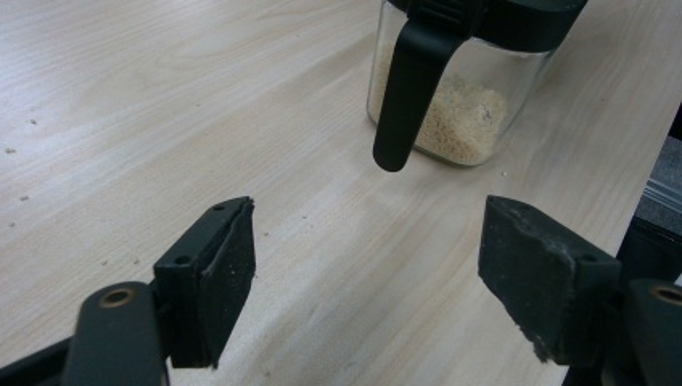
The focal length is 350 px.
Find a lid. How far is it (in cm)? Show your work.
Pixel: (525, 26)
Edges: (480, 25), (570, 25)
Apparent span = 570 - 480 = 90 px
True span ≈ 3.1 cm
Distance from the camera = focal length * true span / apparent span = 350 * 3.1 / 90 = 12.1 cm
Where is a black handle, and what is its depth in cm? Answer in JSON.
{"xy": [444, 20], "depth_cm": 11.2}
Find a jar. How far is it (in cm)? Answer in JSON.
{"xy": [446, 110], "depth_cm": 15.3}
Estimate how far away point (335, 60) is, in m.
0.229
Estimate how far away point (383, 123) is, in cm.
13.6
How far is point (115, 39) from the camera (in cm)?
22.7
